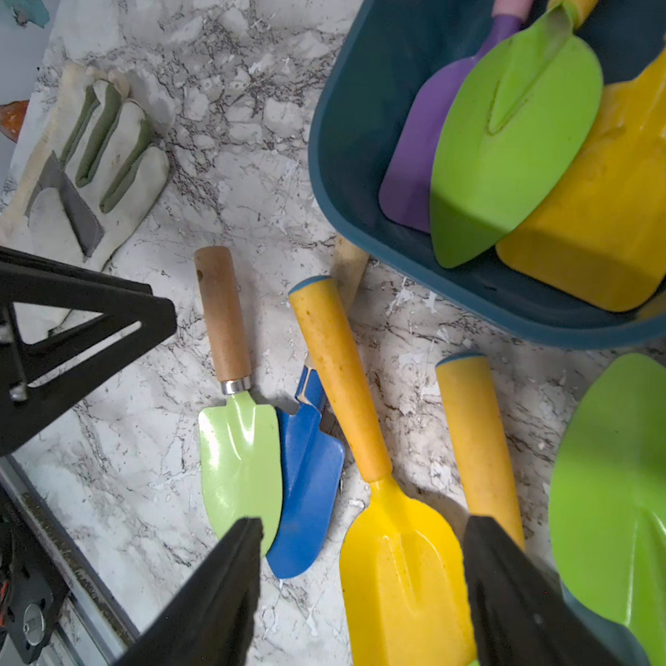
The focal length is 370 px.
[request] On which side of the big green blade @ <663, 533>, right or left as the camera sees it, should a brace go so it doesn't tip when the gripper pulls it sideways?
[reply] left
[request] Imagine a barrier running down the left edge of the frame. Which would be nearer to it sideways, the purple blade @ <404, 188> or the big green blade @ <663, 533>?
[reply] the purple blade
[request] In a y-up frame laid over the photo, is the y component of the offset vector from the purple blade @ <404, 188> toward the big green blade @ <663, 533> positive or negative?
[reply] negative
